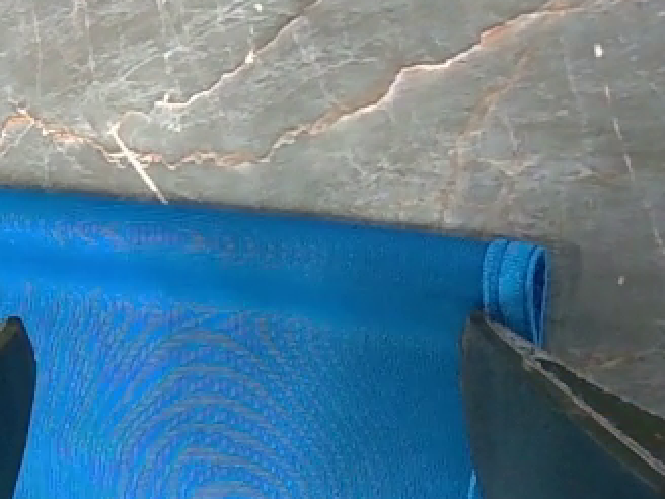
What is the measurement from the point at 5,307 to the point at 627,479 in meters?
0.165

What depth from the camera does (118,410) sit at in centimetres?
19.6

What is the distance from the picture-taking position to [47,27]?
0.661ft

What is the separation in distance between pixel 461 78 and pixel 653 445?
0.081 m

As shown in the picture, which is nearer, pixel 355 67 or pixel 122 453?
pixel 355 67

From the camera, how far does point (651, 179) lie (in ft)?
0.470

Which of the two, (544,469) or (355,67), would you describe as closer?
(544,469)

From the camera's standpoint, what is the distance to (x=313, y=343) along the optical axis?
0.565ft

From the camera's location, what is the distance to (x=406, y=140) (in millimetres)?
162

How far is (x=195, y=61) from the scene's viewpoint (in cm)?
18.3

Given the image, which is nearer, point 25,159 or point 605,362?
point 605,362

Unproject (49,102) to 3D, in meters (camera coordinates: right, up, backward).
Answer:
(-0.067, 0.035, -0.203)

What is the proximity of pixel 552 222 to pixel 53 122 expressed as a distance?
11.7 cm

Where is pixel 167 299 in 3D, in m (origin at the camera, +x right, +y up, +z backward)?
(-0.036, -0.011, -0.188)

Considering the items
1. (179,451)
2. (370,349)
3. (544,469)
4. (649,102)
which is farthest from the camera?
(179,451)

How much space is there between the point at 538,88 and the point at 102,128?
9.8 cm

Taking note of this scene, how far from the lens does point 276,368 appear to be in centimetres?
17.7

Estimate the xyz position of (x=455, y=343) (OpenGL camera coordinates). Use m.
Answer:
(0.021, -0.016, -0.157)

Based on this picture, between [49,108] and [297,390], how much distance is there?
3.55 inches

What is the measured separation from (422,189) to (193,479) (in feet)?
0.263

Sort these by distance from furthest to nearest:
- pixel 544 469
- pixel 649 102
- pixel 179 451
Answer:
pixel 179 451 → pixel 649 102 → pixel 544 469

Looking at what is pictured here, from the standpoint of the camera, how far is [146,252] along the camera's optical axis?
0.620 ft

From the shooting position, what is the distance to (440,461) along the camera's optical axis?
0.527 feet
